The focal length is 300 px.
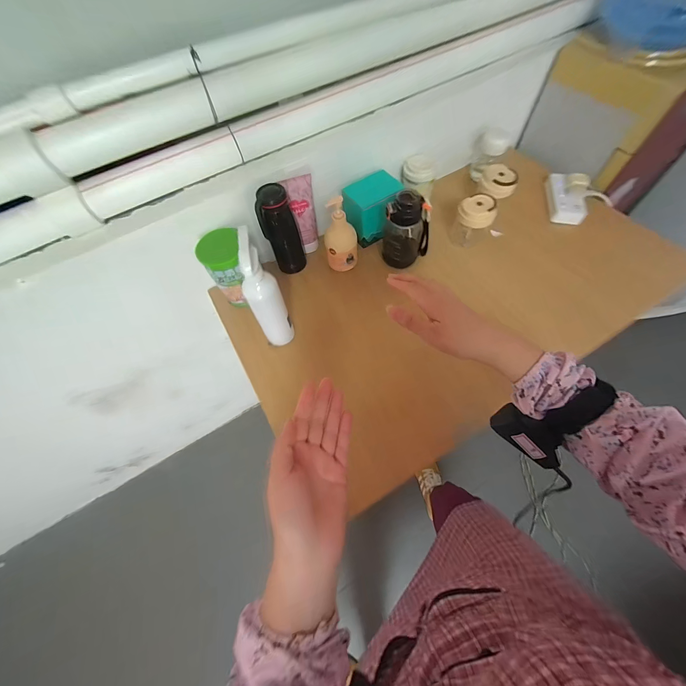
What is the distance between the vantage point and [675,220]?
102.4 cm

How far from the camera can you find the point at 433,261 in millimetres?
727

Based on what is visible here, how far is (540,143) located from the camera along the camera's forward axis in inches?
32.48

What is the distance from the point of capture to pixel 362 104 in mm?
669

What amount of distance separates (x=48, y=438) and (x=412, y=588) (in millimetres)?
1778

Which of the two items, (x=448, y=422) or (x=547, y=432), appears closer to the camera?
(x=547, y=432)

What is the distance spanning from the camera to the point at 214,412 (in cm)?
135.1

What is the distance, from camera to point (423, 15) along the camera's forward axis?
62.8cm

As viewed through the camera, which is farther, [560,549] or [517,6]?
[560,549]

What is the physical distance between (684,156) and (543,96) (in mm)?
582

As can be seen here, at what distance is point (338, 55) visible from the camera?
62.7 centimetres

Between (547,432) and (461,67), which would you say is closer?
(547,432)

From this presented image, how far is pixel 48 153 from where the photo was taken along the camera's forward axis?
1.431ft

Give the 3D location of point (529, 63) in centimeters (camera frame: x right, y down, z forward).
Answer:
(46.2, -69.4, 73.3)

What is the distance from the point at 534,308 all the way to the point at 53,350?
137.9 centimetres

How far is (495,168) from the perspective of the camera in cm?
68.4

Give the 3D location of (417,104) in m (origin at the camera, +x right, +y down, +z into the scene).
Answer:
(0.173, -0.553, 0.684)

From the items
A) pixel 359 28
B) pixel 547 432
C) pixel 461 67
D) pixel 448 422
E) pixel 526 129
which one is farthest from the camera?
pixel 526 129

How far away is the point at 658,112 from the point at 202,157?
0.941 meters

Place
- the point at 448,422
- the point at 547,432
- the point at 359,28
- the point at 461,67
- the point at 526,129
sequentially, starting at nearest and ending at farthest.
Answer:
the point at 547,432 < the point at 448,422 < the point at 359,28 < the point at 461,67 < the point at 526,129

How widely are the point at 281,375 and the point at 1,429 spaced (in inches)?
57.40

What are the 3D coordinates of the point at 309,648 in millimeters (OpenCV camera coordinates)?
(-24, 217, 210)

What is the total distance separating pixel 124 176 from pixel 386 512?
1.276 m
